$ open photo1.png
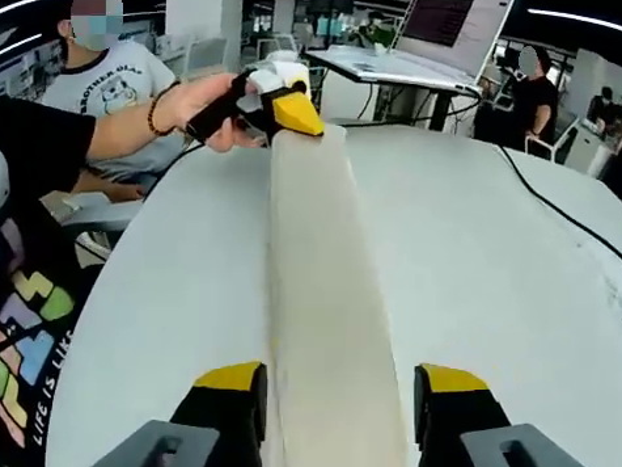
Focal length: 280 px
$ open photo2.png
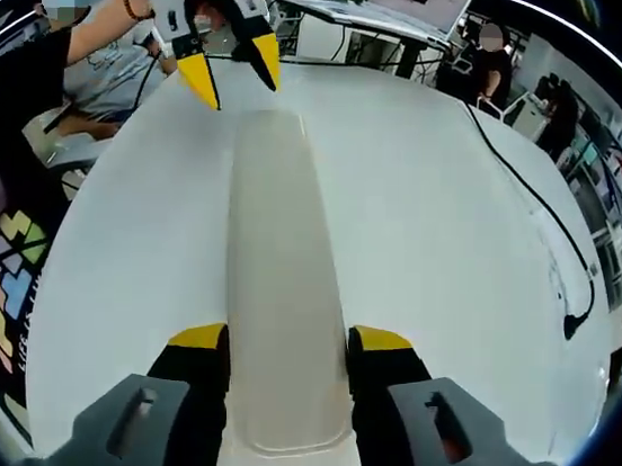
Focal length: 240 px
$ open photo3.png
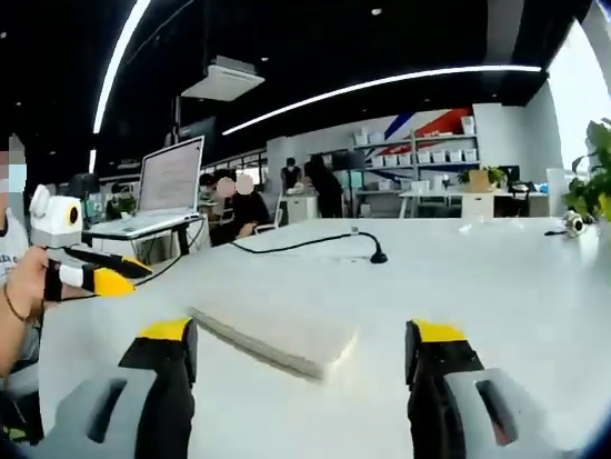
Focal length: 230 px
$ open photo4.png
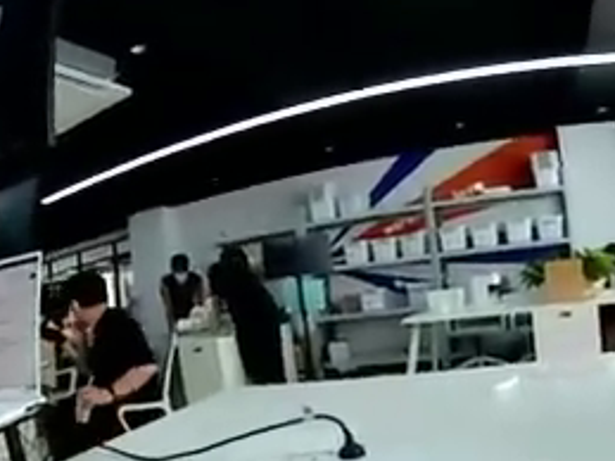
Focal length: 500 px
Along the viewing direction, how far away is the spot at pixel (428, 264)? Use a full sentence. The spot at pixel (428, 264) appears at a camera distance of 491.1cm.
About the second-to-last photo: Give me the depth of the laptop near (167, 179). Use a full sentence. The z-distance from the camera to the laptop near (167, 179) is 67.7cm.
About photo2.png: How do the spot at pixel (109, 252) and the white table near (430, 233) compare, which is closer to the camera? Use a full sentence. Between the spot at pixel (109, 252) and the white table near (430, 233), the one more in the foreground is the spot at pixel (109, 252).
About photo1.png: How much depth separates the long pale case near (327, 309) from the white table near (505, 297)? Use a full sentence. Seen from the camera, the white table near (505, 297) lies further off than the long pale case near (327, 309) by about 8.5cm.
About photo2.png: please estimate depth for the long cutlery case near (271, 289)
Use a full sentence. The long cutlery case near (271, 289) is at a depth of 11.6cm.
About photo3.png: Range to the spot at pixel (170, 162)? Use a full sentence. The picture puts the spot at pixel (170, 162) at a depth of 67.7cm.
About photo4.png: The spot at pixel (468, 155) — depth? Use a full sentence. The spot at pixel (468, 155) is at a depth of 502.2cm.
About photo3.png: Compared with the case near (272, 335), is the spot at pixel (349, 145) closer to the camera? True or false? False.
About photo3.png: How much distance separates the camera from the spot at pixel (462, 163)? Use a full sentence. The picture puts the spot at pixel (462, 163) at a depth of 361.0cm.
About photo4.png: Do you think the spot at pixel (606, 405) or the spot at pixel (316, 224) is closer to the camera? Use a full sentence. Of the spot at pixel (606, 405) and the spot at pixel (316, 224), the one in front from the camera's view is the spot at pixel (606, 405).
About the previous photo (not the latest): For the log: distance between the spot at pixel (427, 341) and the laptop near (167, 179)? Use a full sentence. The real-world distance between the spot at pixel (427, 341) and the laptop near (167, 179) is approximately 81.6cm.
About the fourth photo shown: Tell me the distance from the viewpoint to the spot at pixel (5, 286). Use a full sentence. The estimated depth of the spot at pixel (5, 286) from the camera is 77.1cm.
